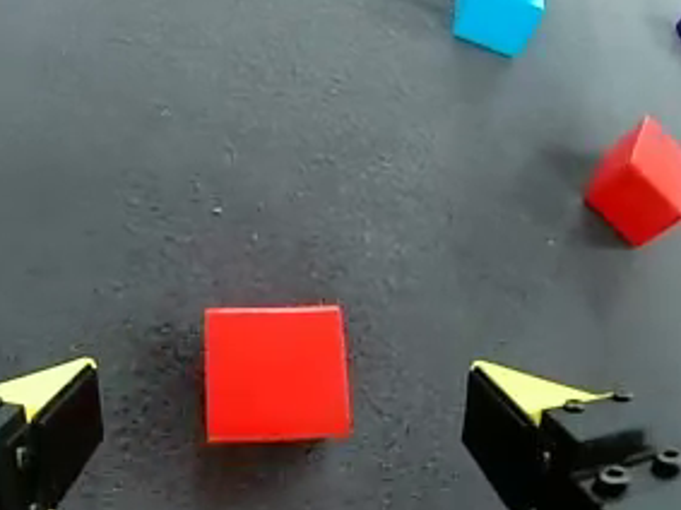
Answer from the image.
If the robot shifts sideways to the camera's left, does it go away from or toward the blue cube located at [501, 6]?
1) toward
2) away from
2)
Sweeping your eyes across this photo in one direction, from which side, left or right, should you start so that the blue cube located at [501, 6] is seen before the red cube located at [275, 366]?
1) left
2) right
2)
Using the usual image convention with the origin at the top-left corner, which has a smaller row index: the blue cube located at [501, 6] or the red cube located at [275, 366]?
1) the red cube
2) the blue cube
2)
